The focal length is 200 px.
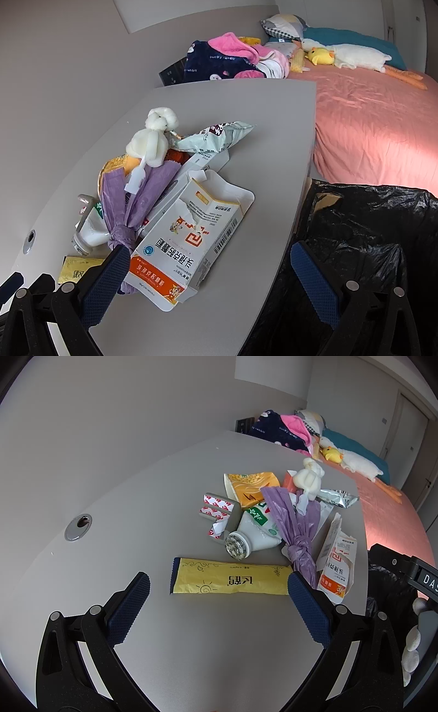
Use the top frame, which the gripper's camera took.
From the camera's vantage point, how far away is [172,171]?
216mm

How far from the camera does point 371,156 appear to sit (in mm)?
653

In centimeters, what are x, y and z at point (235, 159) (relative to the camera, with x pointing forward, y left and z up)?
(25.8, -2.1, 2.5)

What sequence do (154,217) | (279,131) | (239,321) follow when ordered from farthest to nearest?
1. (279,131)
2. (154,217)
3. (239,321)

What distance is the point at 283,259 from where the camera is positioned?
0.535 feet

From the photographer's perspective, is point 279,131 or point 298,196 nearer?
point 298,196

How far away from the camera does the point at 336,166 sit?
787mm

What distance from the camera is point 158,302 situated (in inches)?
5.55

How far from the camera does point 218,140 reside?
204 mm

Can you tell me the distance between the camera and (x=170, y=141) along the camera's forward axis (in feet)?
0.78

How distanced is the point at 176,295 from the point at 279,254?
0.326 ft

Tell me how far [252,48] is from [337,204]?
20.77 inches

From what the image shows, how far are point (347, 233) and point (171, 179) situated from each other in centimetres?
39.7

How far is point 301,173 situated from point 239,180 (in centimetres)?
7.4

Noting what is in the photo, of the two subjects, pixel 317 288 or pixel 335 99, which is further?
pixel 335 99

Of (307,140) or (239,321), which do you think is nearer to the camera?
(239,321)

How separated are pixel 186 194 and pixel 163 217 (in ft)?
0.10

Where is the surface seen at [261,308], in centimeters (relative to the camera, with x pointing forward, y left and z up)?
(13.5, -3.7, -10.8)

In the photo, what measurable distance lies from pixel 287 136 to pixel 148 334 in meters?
0.30

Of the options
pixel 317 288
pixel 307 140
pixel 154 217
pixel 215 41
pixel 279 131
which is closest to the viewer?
pixel 317 288

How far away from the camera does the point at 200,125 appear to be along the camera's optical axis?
0.33 metres

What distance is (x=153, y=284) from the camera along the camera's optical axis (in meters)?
0.15

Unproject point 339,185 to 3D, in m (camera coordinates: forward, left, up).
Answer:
(0.288, -0.207, -0.009)
